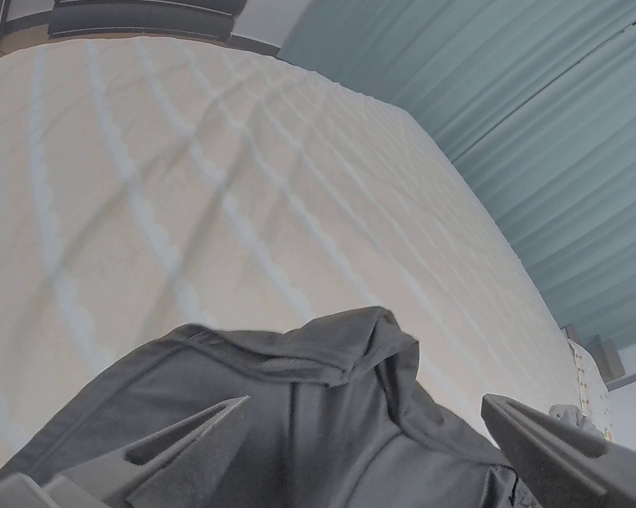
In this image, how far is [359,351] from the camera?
0.202 meters

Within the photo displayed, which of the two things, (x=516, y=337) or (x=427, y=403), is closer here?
(x=427, y=403)

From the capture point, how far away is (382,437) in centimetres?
17.5

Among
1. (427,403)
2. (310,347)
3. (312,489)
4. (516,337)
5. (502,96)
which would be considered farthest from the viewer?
(502,96)

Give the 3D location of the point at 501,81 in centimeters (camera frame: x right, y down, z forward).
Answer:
(88.7, -93.7, 93.9)

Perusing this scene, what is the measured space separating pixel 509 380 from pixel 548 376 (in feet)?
1.161

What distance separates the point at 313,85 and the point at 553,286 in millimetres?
1577

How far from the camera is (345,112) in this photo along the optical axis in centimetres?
55.6

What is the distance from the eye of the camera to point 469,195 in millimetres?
903

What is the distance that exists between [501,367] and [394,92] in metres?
1.545

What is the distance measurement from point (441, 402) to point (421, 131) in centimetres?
114.4

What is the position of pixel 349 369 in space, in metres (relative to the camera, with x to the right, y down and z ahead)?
(0.023, 0.095, 0.192)

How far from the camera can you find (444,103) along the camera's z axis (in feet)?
3.843

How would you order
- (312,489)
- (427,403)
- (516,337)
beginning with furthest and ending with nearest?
(516,337), (427,403), (312,489)

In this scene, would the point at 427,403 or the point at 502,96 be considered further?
the point at 502,96

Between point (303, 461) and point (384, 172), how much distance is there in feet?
1.552

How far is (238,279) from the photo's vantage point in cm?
19.8

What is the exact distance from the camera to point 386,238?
345mm

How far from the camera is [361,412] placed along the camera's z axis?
0.596 ft

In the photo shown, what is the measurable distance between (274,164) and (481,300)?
17.52 inches

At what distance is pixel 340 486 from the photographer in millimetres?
137

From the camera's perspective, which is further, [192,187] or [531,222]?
[531,222]

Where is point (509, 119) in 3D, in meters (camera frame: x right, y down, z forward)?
(0.948, -0.742, 0.982)
